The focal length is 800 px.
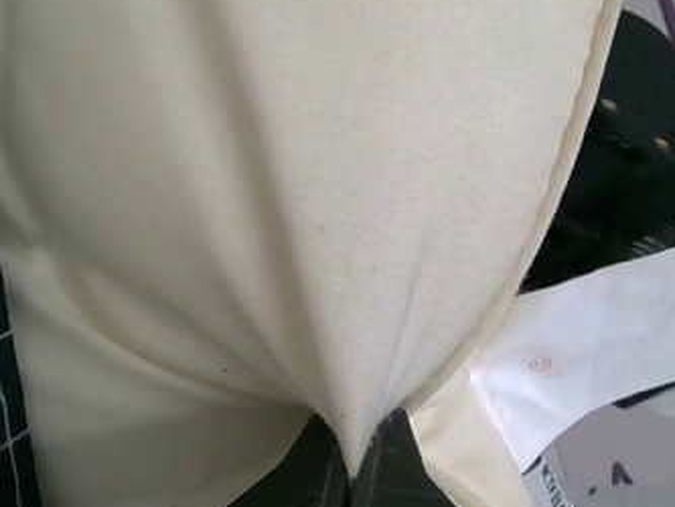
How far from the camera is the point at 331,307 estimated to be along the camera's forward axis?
148 mm

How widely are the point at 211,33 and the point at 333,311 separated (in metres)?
0.064

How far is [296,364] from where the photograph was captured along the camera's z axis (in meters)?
0.148

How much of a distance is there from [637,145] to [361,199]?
12.3 centimetres

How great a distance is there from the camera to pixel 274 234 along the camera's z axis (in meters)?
0.157

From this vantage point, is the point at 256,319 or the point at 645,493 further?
the point at 645,493

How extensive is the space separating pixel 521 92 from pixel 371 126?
35 mm

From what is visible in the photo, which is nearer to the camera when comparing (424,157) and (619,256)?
(424,157)

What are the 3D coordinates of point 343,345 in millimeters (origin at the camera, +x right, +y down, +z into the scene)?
(2, 17, 144)

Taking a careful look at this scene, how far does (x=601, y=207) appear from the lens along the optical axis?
267 mm

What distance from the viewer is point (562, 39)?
173 mm

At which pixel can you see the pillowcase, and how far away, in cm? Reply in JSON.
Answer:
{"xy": [248, 124], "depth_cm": 16.3}

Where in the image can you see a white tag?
(633,327)

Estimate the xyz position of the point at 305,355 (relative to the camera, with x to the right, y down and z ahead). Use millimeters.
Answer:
(-5, 19, 147)

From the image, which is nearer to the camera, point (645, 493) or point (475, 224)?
point (475, 224)

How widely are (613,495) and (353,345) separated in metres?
0.469

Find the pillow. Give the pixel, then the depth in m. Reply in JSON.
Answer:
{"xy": [288, 142], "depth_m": 0.160}

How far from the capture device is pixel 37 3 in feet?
0.650

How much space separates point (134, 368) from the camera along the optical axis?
20.0cm

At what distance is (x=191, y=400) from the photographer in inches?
7.49
